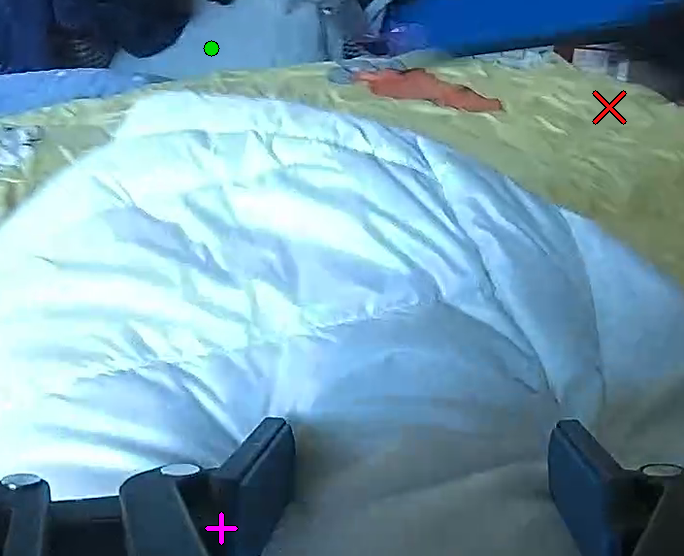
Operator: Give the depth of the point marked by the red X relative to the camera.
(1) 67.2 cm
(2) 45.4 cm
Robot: (1)
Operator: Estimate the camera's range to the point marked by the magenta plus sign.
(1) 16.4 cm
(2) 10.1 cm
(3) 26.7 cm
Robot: (2)
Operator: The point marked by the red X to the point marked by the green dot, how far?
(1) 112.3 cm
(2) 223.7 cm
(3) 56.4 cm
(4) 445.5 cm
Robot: (1)
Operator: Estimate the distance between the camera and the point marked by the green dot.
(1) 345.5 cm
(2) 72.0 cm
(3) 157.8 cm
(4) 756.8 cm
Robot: (3)
